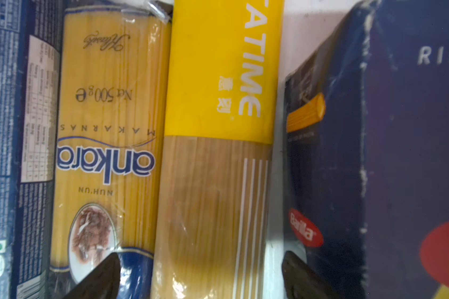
Input: Which object has the larger distance to the gripper's fingertips, the ankara bag at (107, 110) or the yellow packet at (216, 194)?
Output: the ankara bag
Input: Which way should the gripper move sideways to get away from the Barilla box at (396, 138), left or right?
Output: left
Input: With respect to the picture, does the yellow packet at (216, 194) head down or up to reach the Barilla box at (396, 138)?
Output: up
Input: The Barilla box at (396, 138) is the goal; which way does the ankara bag at (107, 110) move relative to the camera: farther or closer?
Output: closer
